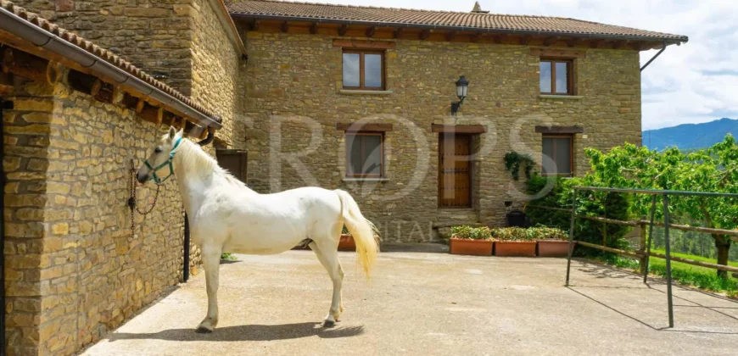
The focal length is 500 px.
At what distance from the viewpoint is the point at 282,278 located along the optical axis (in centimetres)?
788

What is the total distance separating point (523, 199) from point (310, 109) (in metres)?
6.33

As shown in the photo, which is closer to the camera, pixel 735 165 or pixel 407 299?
pixel 407 299

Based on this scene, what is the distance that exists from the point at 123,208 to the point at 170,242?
1.86m

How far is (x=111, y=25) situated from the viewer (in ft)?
25.2

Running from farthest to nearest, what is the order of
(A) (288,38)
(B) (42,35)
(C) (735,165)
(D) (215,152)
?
(A) (288,38) → (D) (215,152) → (C) (735,165) → (B) (42,35)

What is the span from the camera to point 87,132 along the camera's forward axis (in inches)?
170

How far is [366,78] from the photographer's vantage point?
1372 cm

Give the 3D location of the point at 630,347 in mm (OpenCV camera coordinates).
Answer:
(2444, 1580, 4715)

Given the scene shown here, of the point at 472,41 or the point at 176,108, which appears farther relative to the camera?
the point at 472,41

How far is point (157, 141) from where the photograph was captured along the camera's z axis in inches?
248

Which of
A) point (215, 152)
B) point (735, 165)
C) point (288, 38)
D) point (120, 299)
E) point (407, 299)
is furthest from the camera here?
point (288, 38)

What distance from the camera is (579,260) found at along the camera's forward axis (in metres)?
10.9

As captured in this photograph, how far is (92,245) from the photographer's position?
4418 mm

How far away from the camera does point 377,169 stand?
45.0 ft

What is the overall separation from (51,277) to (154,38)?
193 inches

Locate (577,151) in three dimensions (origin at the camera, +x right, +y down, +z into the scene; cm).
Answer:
(589, -76, 1429)

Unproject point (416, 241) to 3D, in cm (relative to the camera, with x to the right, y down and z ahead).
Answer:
(130, 174, 1369)

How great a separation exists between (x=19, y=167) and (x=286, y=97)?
9.58 metres

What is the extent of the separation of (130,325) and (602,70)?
45.0 feet

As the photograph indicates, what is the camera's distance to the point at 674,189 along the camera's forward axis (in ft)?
28.6

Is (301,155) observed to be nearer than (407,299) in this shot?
No

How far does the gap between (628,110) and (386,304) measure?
11.5 m
